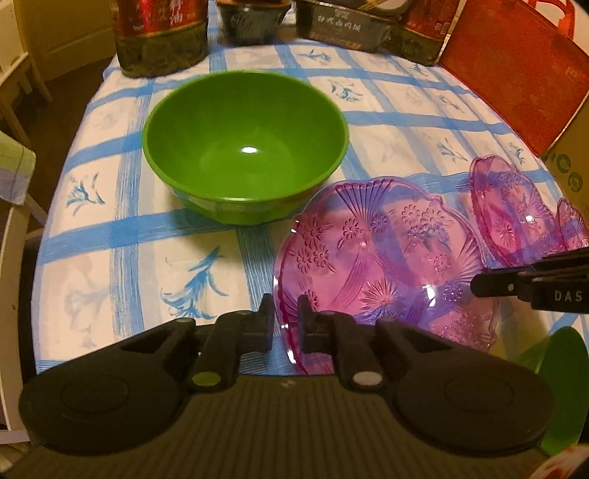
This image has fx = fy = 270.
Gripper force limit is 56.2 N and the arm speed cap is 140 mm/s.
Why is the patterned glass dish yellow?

It's not yellow; it's pink-purple.

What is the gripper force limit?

The gripper force limit is 56.2 N.

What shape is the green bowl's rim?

Round

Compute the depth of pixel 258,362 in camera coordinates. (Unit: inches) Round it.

7 inches

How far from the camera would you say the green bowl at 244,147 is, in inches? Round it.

10 inches

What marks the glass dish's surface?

Embossed flowers and fan shapes

